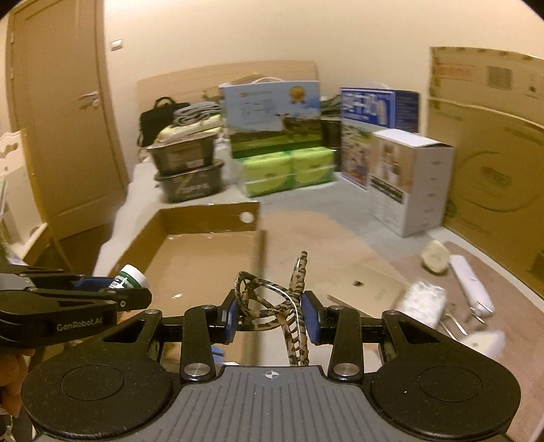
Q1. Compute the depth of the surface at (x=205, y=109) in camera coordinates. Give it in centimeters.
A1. 119.2 cm

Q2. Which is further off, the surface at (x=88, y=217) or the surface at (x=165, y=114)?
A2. the surface at (x=88, y=217)

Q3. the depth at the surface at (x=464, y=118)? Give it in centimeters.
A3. 34.2 cm

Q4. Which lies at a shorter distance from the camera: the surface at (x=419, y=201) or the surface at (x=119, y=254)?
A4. the surface at (x=419, y=201)

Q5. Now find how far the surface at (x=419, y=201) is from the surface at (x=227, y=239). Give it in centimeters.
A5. 37.8 cm

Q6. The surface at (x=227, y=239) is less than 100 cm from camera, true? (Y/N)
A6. Y

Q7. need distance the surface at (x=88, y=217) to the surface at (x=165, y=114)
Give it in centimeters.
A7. 103.8 cm

